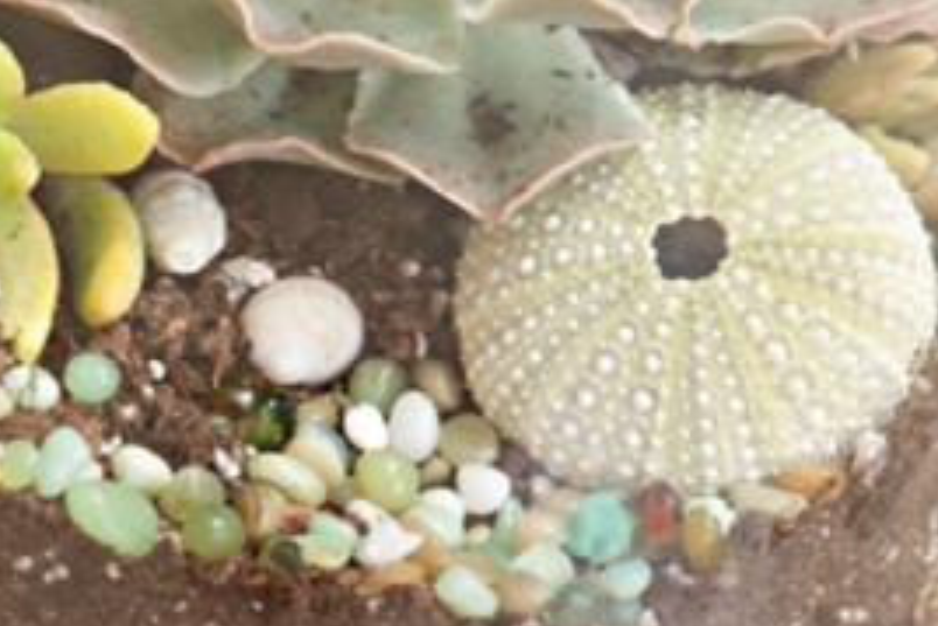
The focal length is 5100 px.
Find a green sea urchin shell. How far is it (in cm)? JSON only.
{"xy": [701, 299], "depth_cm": 49.4}
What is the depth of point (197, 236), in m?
0.489
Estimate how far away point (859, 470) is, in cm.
51.6
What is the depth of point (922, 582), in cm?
53.2
